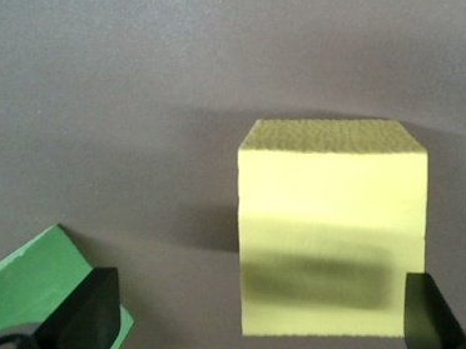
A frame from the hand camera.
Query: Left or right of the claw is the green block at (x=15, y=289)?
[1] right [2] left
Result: 2
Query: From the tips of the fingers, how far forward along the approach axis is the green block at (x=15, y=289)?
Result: 0.019 m
